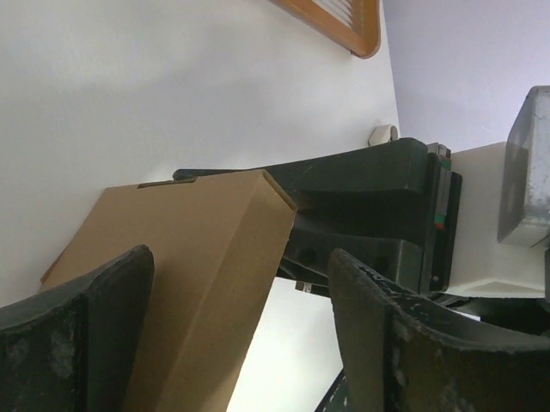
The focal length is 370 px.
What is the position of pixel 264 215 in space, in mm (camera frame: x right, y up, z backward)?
(-5, -4, -150)

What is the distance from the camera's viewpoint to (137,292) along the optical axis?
0.12m

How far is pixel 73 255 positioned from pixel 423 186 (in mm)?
181

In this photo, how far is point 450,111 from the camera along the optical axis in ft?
2.24

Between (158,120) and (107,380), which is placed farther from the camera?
(158,120)

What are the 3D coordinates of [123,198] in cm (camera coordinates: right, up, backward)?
(-8.6, 0.4, -20.5)

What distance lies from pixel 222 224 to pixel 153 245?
1.50 inches

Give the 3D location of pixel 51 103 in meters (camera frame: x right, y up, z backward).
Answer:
(-0.128, 0.059, -0.204)

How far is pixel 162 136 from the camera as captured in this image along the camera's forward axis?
0.27 meters

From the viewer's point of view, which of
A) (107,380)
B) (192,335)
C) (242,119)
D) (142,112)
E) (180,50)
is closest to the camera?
(107,380)

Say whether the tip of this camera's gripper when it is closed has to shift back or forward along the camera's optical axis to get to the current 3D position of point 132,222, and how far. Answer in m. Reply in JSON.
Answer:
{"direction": "forward", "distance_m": 0.035}

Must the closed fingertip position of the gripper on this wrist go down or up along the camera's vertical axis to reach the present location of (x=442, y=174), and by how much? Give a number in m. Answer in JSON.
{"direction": "up", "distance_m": 0.031}

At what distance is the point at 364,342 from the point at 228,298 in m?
0.05

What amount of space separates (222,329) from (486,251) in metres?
0.10

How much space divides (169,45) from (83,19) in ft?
0.21

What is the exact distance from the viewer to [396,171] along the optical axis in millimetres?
147

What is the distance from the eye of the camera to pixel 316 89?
0.45 m

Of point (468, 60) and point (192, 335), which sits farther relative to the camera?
point (468, 60)

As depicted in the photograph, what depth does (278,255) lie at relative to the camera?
15.8 centimetres

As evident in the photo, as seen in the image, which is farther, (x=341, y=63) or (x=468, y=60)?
(x=468, y=60)

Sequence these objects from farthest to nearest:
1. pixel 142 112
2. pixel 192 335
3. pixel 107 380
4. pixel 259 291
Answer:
1. pixel 142 112
2. pixel 259 291
3. pixel 192 335
4. pixel 107 380

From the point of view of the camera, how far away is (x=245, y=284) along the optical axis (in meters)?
0.14

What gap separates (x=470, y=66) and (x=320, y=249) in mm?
625

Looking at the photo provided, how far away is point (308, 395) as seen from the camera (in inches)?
16.73

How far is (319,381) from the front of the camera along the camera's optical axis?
1.459ft

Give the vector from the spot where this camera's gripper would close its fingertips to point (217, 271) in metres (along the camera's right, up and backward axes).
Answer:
(-0.006, -0.005, 0.018)

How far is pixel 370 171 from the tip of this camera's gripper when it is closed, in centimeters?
6.3
